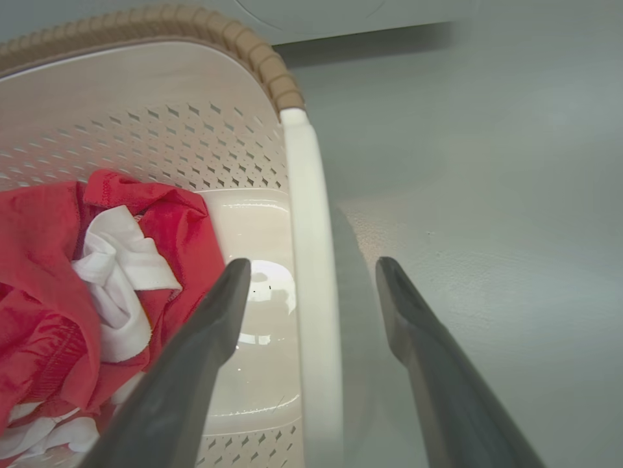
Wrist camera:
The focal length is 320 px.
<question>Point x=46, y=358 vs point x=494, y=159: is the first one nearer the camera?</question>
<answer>yep</answer>
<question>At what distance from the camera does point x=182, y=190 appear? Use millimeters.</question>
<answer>232</answer>
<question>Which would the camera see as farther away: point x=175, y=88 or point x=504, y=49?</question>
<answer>point x=504, y=49</answer>
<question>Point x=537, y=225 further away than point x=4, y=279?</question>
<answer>yep</answer>
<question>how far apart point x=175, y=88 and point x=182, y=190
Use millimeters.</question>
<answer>72</answer>
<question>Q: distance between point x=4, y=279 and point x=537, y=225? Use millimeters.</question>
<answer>309</answer>
